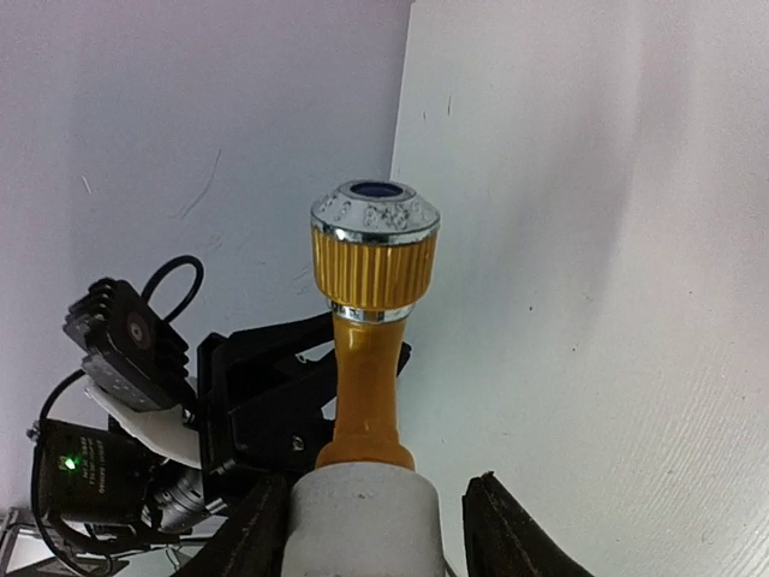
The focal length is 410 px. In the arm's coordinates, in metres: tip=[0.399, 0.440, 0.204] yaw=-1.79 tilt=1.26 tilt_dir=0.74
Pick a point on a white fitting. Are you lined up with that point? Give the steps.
White fitting: pixel (364, 517)
Where the gripper would land if lowered vertically: (723, 396)
Offset right in the picture ≈ 0.018 m, ignoring height (the point only appears left of the landing spot because of the viewpoint)
Offset up in the picture ≈ 0.004 m
Picture right, in the arm's axes = (cos(yaw), sin(yaw)) = (cos(-1.79), sin(-1.79)) = (-0.217, -0.976)
Picture up, in the arm's axes = (-sin(yaw), cos(yaw)) = (0.976, -0.217)
Move = offset right × picture right + offset up × picture up = 0.018 × (-0.217, -0.976) + 0.004 × (0.976, -0.217) = (0.000, -0.018) m
Goal = tip + move = (0.399, 0.440) + (0.000, -0.018) = (0.399, 0.422) m
Length of the move = √(0.000² + (-0.018)²) = 0.018 m
Lined up (within 0.02 m)? 0.018 < 0.02, so yes
